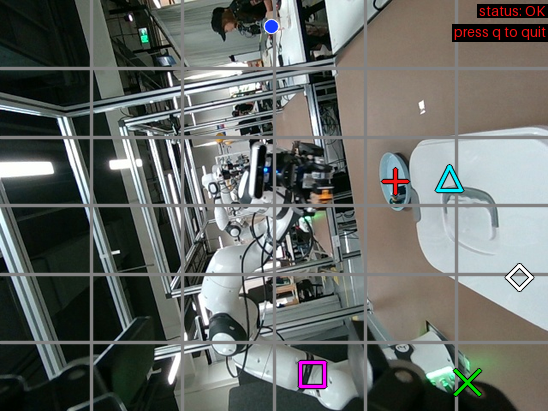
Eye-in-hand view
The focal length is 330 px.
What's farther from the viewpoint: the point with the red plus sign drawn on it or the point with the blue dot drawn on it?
The point with the blue dot drawn on it lies farther out.
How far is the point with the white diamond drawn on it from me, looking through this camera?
The camera is 41.0 cm from the point with the white diamond drawn on it.
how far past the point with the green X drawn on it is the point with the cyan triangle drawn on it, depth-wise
Approximately 41.4 cm.
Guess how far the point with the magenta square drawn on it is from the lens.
Depth: 92.9 cm.
